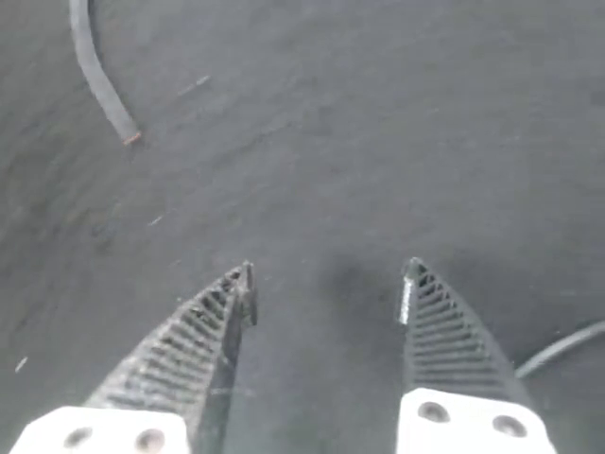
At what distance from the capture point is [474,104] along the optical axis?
166 mm

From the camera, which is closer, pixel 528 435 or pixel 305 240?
pixel 528 435

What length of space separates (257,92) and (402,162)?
63mm

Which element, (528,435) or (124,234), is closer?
(528,435)

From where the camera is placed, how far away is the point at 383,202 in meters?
0.16

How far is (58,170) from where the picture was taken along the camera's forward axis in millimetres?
169

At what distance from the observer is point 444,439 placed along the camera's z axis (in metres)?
0.07

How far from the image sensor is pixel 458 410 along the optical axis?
76mm

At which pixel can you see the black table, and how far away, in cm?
(406,113), 16.6 cm

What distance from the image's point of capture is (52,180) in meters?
0.17

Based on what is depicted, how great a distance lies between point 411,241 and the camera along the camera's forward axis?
0.16m

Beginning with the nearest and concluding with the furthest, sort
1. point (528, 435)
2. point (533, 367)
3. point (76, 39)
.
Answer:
point (528, 435) < point (533, 367) < point (76, 39)

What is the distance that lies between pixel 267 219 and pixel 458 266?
0.240 ft

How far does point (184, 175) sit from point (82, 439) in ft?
0.36

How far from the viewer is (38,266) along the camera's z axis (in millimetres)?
165

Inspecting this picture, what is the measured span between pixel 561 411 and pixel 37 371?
0.623 ft

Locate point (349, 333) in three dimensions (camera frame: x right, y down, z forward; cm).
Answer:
(1.9, 4.1, 15.7)

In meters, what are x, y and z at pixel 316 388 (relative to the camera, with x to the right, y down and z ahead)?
(0.007, 0.060, 0.155)
